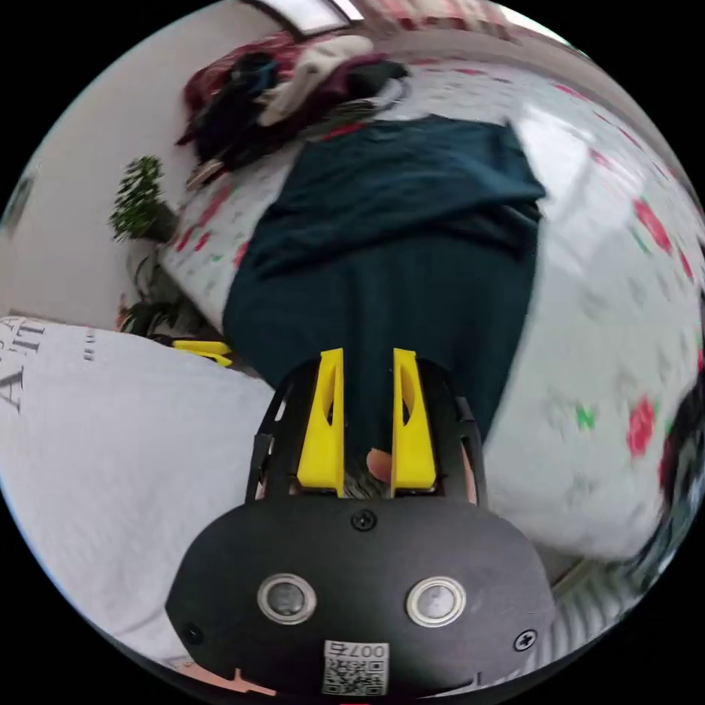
farther from camera (point (198, 281) vs point (470, 296)) ... point (198, 281)
point (527, 291) observed depth (cm) ... 16.1
point (483, 296) to point (490, 275) dist (cm) ... 2.5
